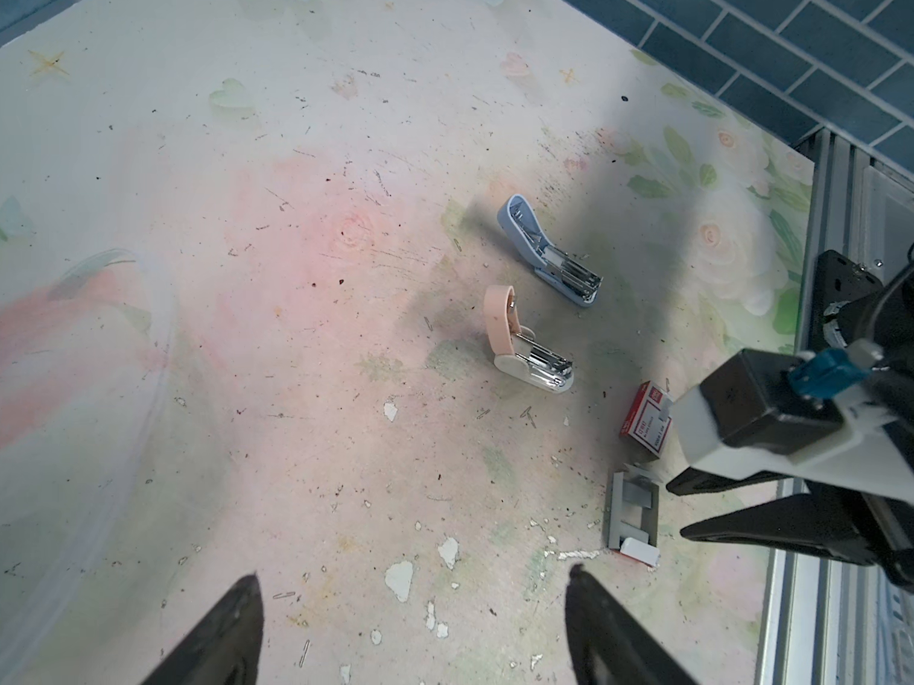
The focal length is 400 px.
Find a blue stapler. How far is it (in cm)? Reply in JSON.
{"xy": [549, 261], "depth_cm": 34.2}
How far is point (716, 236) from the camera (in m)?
0.419
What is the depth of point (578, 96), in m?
0.446
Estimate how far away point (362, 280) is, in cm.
31.7
